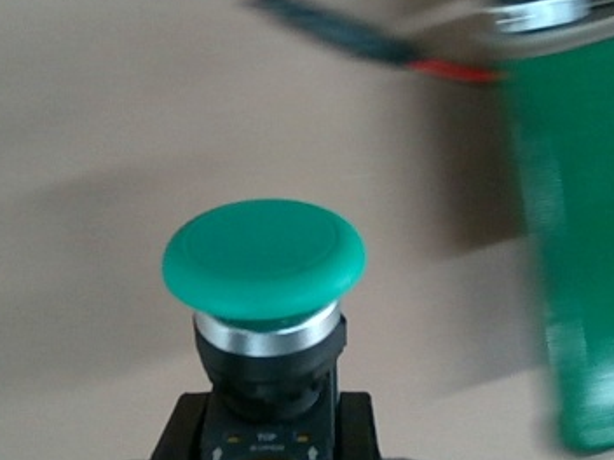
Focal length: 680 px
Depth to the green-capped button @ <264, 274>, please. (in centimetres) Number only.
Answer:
12.9
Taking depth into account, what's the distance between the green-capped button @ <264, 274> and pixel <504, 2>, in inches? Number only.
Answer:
3.8
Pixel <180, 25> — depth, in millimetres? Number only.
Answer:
219
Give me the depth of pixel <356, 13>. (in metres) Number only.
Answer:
0.226
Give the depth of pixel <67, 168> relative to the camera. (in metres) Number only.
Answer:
0.236
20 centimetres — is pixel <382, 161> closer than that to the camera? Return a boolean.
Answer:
false
